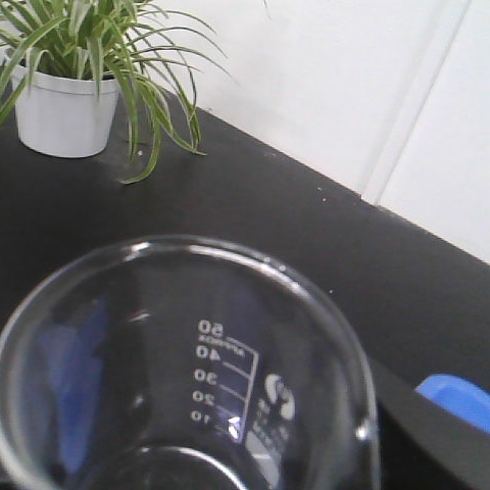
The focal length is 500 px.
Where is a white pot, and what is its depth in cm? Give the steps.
Position in the image: (63, 119)
Edge pixels: (16, 111), (111, 120)
Span in the image = √((111 − 16)² + (120 − 111)²) = 95 px
Real span ≈ 14.7 cm
Distance = focal length × real span / span in the image = 500 × 14.7 / 95 = 77.4 cm
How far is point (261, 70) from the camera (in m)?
1.006
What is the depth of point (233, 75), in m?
1.059
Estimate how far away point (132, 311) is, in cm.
11.2
